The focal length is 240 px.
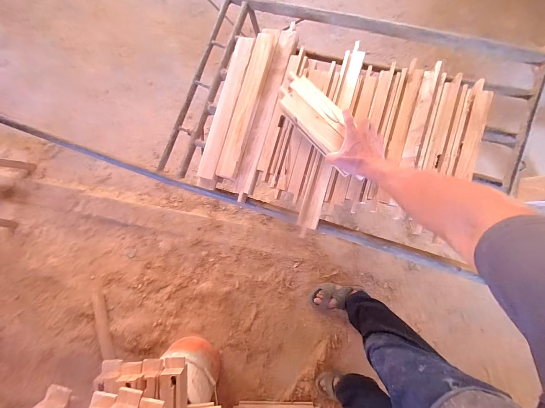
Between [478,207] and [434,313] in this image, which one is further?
[434,313]

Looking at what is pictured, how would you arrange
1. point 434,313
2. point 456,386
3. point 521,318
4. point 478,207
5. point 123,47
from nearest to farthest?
1. point 521,318
2. point 478,207
3. point 456,386
4. point 434,313
5. point 123,47

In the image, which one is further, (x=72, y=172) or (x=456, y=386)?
(x=72, y=172)

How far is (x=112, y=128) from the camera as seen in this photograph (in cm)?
130.4

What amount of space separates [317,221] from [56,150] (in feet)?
5.02

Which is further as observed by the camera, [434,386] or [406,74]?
[406,74]

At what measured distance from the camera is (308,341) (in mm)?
1156

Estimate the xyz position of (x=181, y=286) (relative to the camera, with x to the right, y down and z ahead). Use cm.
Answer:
(-45.5, 41.0, 119.2)

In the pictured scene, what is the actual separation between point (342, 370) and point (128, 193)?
1.41 m

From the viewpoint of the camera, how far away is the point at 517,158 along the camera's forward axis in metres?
0.56

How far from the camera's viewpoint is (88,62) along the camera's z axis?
1274 mm

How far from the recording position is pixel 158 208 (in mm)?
1240

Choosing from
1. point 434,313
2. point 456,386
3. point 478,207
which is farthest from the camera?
point 434,313

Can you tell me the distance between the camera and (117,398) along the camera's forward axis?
2.021 ft

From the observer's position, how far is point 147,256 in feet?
3.88

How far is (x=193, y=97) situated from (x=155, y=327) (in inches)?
42.82

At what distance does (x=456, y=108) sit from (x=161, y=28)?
1.40 metres

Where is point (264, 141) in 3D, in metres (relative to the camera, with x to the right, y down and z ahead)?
(-0.022, -0.178, 0.675)

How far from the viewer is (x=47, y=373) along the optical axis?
4.079 feet

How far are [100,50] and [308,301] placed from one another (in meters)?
1.69

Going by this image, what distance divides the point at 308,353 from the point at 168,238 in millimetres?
898

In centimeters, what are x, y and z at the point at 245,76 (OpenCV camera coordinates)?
(-8.0, -37.0, 69.5)

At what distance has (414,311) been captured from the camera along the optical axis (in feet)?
3.69
